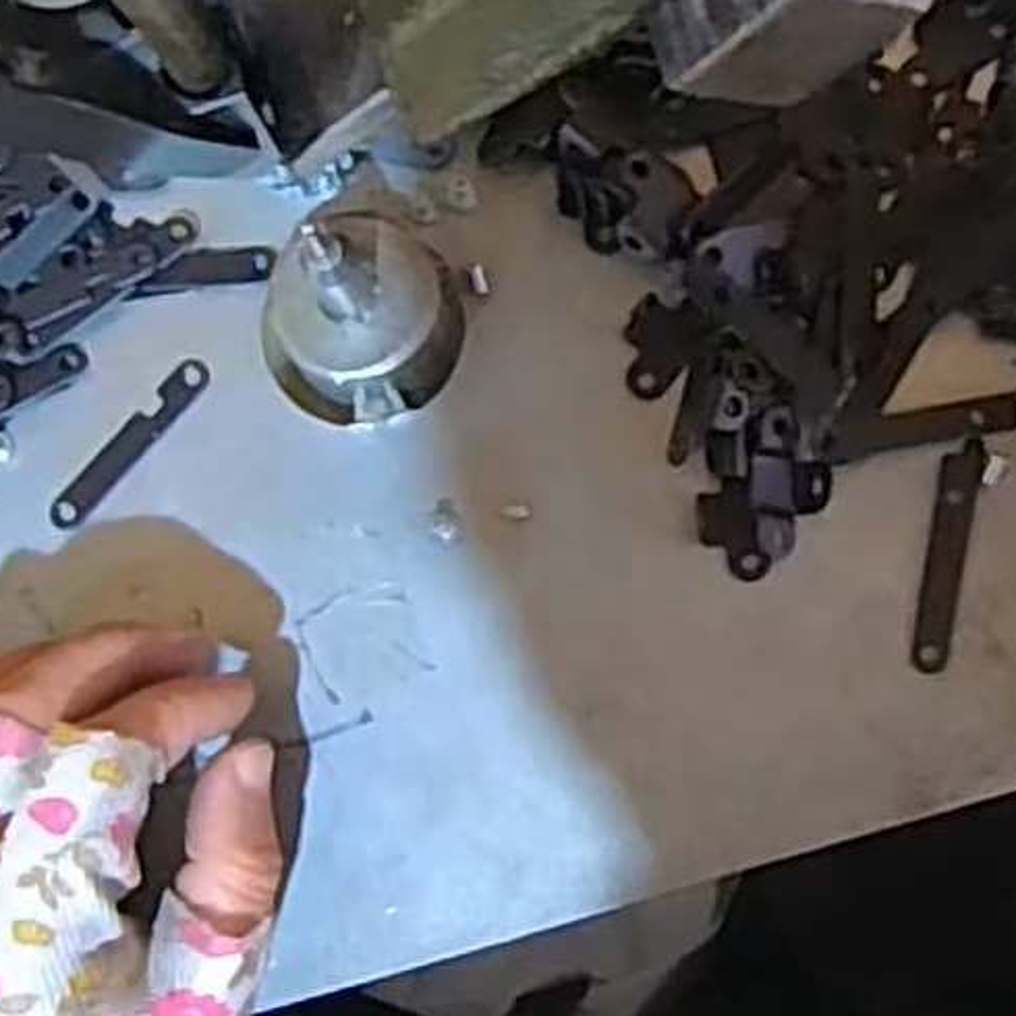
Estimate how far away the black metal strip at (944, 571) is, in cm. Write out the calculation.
Edges: (968, 439), (924, 674)
Physical size ≈ 5.5 cm
Apparent size = √((968 − 924)² + (674 − 439)²) = 239 px
Focal length ≈ 1390 px
Depth = focal length × physical size ÷ apparent size = 1390 × 5.5 ÷ 239 = 32.0 cm
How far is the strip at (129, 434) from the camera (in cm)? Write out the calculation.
Edges: (205, 364), (54, 527)
Physical size ≈ 5.4 cm
Apparent size = √((205 − 54)² + (527 − 364)²) = 222 px
Depth = focal length × physical size ÷ apparent size = 1390 × 5.4 ÷ 222 = 33.8 cm
